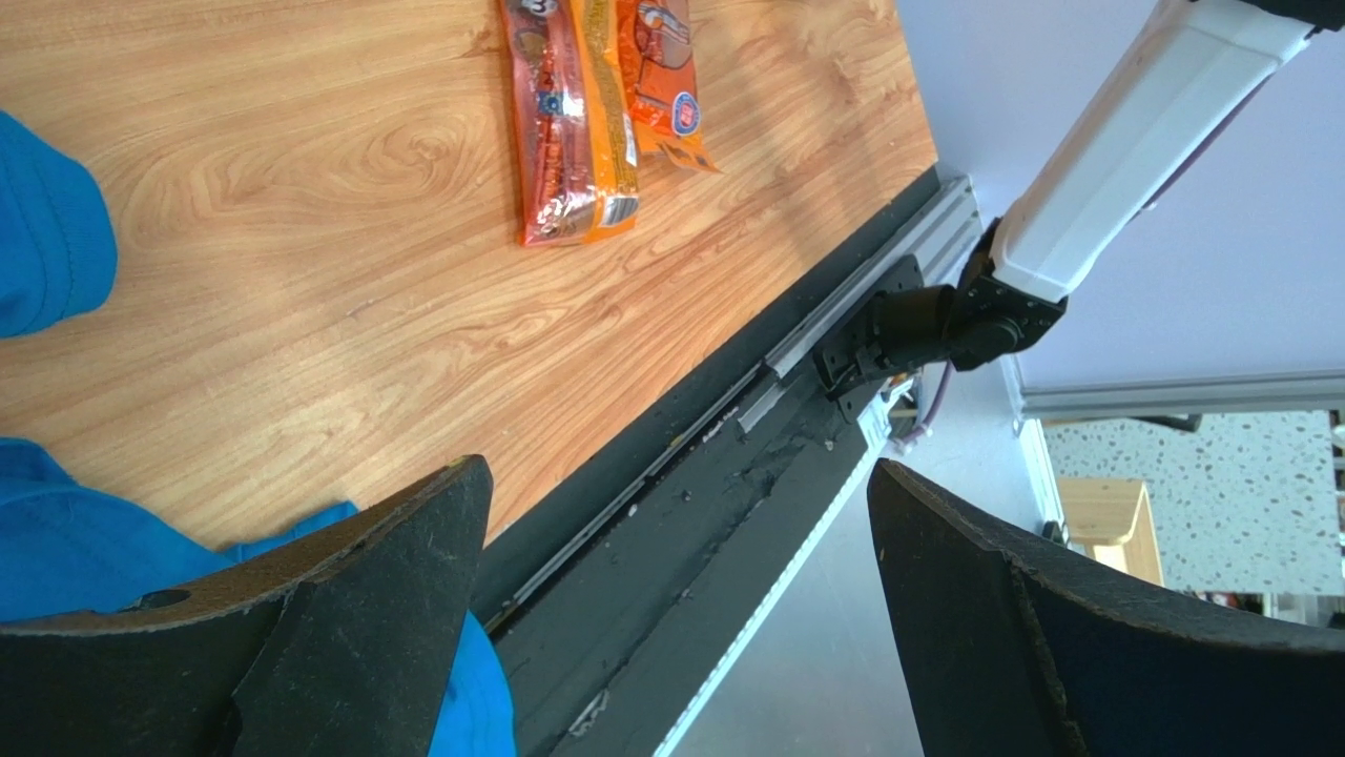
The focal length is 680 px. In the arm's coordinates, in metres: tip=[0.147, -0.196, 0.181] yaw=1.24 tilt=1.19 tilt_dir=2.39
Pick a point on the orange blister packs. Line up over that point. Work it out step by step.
Orange blister packs: pixel (577, 110)
Going straight down, the gripper lands at: (364, 471)
Offset right in the picture ≈ 0.076 m
Offset up in the picture ≈ 0.173 m
Picture right, in the arm's axes = (cos(yaw), sin(yaw)) = (cos(1.24), sin(1.24)) = (0.325, 0.946)
Picture up, in the arm's axes = (-sin(yaw), cos(yaw)) = (-0.946, 0.325)
Move = offset right * picture right + offset up * picture up = 0.076 * (0.325, 0.946) + 0.173 * (-0.946, 0.325) = (-0.139, 0.128) m
Goal = tip + move = (0.147, -0.196) + (-0.139, 0.128) = (0.008, -0.068) m
Distance to move = sqrt((-0.139)^2 + 0.128^2) = 0.189 m
Already lined up (within 0.02 m)? 0.189 >= 0.02, so no
